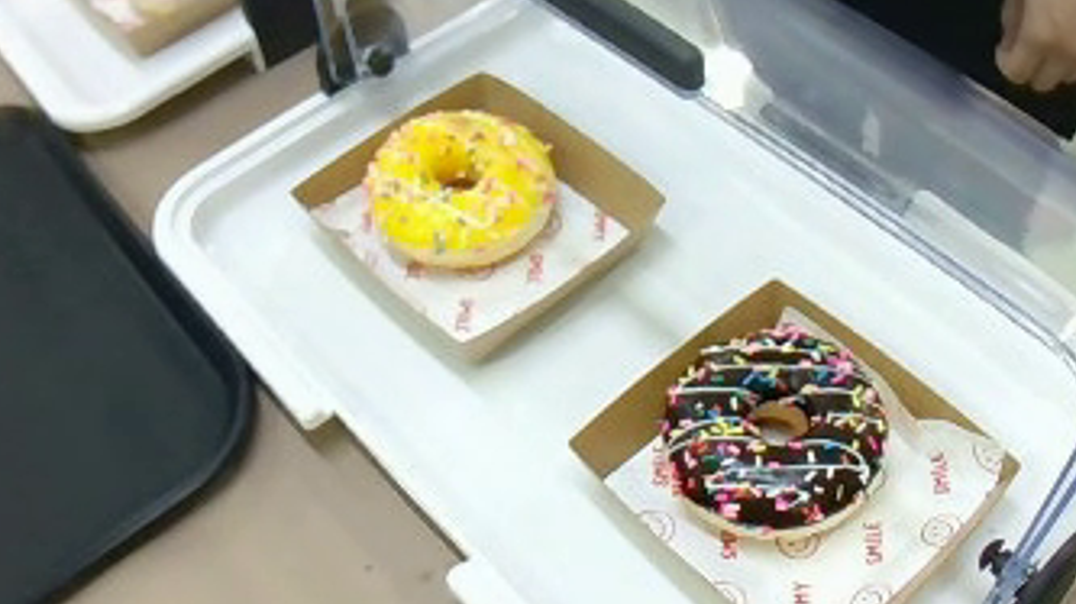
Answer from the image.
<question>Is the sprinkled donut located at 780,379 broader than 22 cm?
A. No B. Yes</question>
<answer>A</answer>
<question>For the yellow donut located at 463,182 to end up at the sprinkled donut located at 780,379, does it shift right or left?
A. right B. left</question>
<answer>A</answer>
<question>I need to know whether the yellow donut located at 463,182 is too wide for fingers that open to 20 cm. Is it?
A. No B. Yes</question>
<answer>A</answer>
